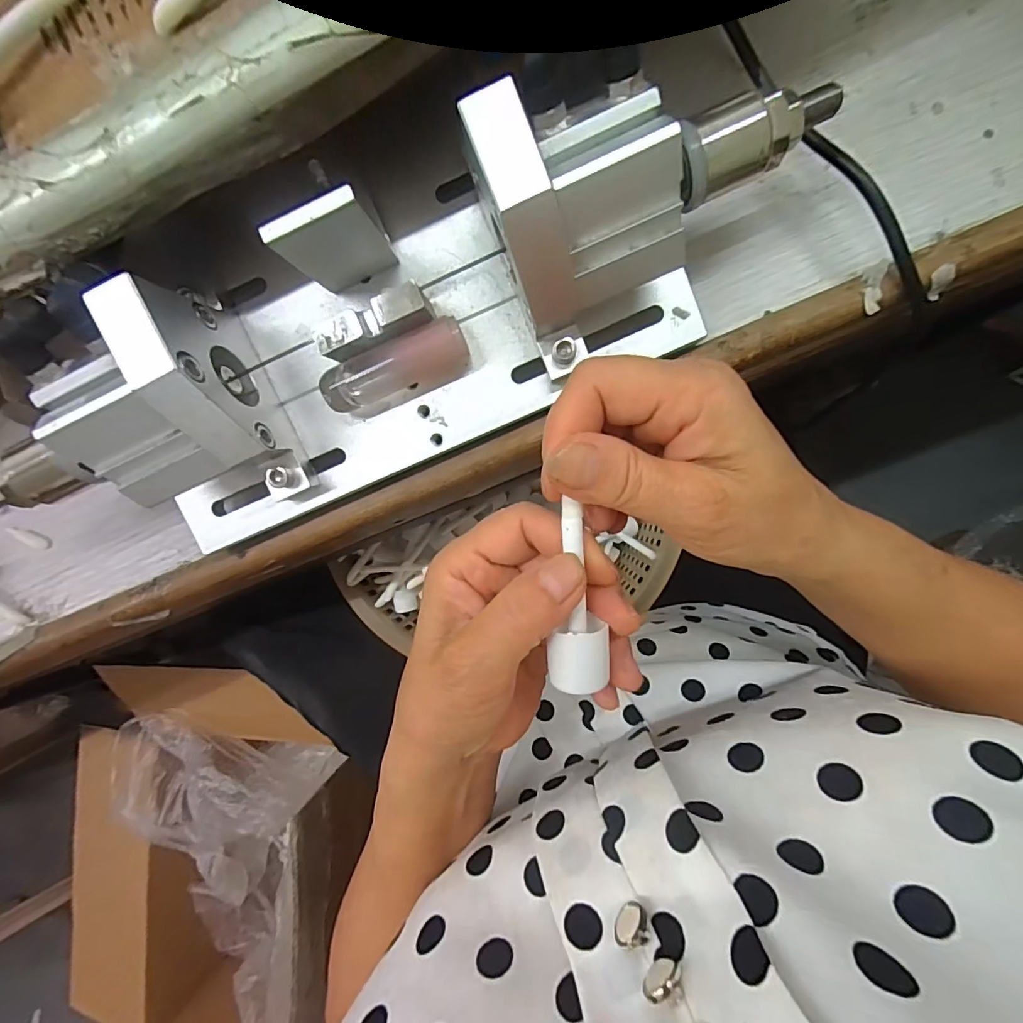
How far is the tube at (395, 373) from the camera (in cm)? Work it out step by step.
Edge pixels: (325, 403), (465, 338)
Actual span ~ 7.3 cm
Span in the image = sqrt((465 - 325)**2 + (403 - 338)**2) = 154 px
Focal length ~ 490 px
Depth = focal length * actual span / span in the image = 490 * 7.3 / 154 = 23.2 cm
